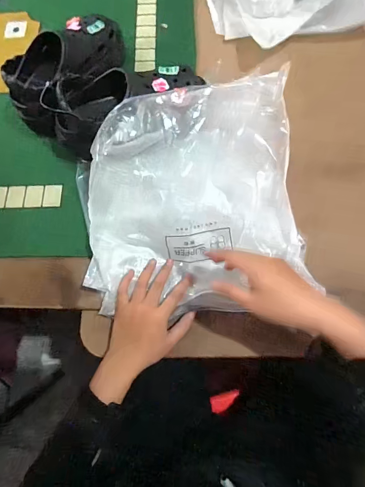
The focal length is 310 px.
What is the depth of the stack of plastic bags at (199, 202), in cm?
45.0
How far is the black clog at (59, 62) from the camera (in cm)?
53.9
